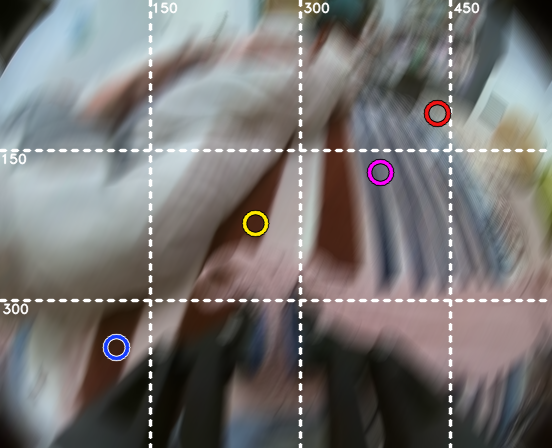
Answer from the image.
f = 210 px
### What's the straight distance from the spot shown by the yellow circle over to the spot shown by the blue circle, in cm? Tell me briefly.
About 28.4cm.

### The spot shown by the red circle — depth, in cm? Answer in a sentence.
It's about 70.2cm away.

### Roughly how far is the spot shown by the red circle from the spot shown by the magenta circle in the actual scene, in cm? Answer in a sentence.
They're about 77.7cm apart.

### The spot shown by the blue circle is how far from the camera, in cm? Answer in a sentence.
That's 19.1cm.

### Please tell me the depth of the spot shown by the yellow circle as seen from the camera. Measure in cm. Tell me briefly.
About 33.1cm from the camera.

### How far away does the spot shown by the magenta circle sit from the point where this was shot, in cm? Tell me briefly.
44.6cm from the camera.

